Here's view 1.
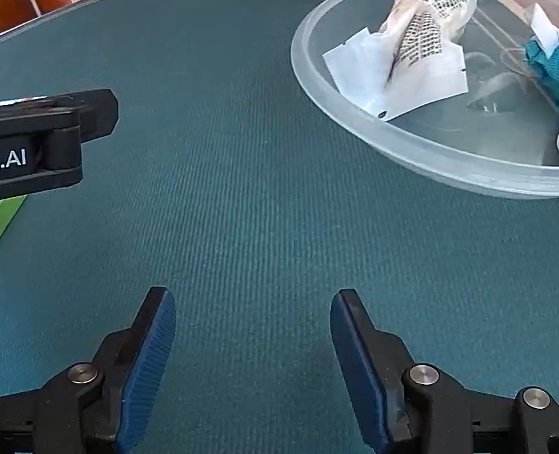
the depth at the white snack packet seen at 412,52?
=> 18.5 centimetres
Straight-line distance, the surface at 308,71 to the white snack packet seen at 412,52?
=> 5.7 centimetres
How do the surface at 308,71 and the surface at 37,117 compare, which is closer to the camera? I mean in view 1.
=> The surface at 37,117
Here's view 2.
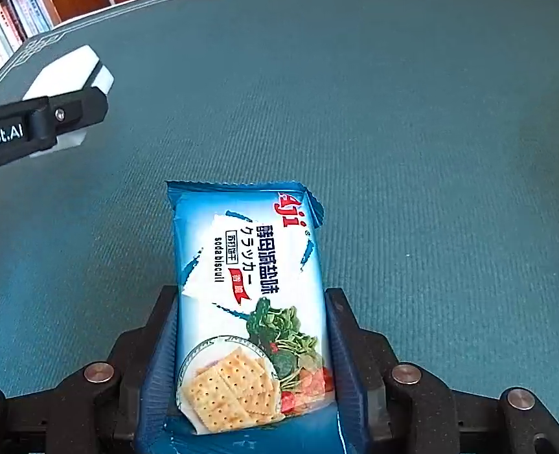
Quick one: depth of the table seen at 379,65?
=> 24.3 centimetres
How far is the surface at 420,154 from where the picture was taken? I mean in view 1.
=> 14.2 centimetres
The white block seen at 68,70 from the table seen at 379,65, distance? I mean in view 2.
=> 19.2 centimetres
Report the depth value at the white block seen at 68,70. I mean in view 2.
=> 17.7 centimetres
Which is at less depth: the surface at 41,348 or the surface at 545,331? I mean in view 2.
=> The surface at 545,331
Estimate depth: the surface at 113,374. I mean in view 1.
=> 7.9 centimetres
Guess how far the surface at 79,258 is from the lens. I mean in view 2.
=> 19.4 centimetres
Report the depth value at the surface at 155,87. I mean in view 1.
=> 27.3 centimetres
